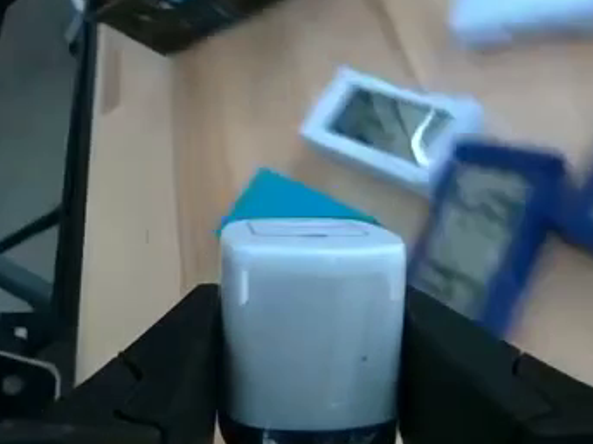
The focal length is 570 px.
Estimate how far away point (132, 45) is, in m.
0.37
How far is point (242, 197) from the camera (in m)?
0.23
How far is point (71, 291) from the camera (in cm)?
28.6
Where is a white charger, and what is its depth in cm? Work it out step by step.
Location: (312, 336)
Endpoints: (225, 362), (398, 362)
Size in pixels = 398 - 225 = 173 px
Physical size ≈ 2.6 cm
Depth = focal length · physical size / size in pixels = 570 · 2.6 / 173 = 8.6 cm
